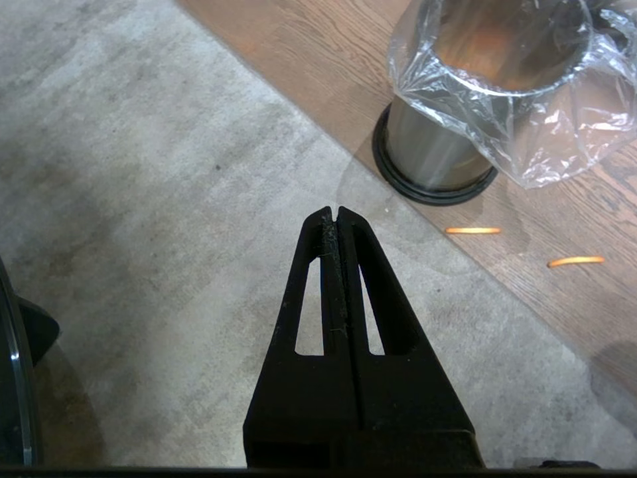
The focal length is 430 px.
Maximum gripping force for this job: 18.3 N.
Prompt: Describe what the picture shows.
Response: A black gripper points over a grey stone-look surface beside a wood-look one, with a metal bin lined with clear plastic and two thin orange sticks nearby.

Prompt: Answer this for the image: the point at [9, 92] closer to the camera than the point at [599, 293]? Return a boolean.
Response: False

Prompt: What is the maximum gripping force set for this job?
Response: 18.3 N

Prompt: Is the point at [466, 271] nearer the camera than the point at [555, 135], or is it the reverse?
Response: The point at [555, 135]

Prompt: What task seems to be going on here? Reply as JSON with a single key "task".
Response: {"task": "cleaning up thin orange sticks, likely by putting them in the bin"}

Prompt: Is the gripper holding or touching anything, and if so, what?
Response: Nothing, it's empty

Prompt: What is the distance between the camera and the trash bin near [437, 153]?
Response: 27 in

